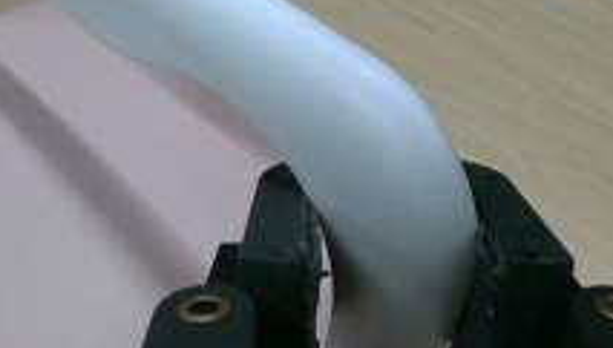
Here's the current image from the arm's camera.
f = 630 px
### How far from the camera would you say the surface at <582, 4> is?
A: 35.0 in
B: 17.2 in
B

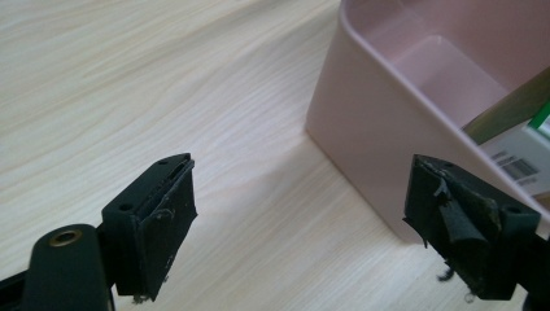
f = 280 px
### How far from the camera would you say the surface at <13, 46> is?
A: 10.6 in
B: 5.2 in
A

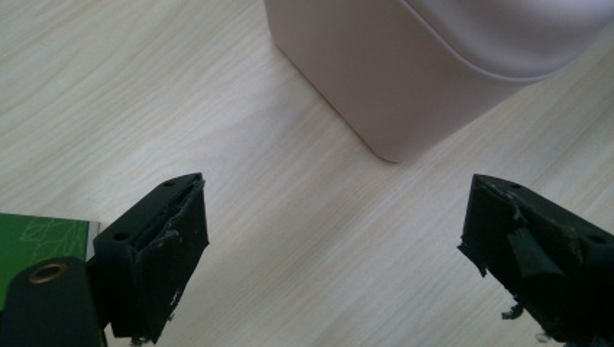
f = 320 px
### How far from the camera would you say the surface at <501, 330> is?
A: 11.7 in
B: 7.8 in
B

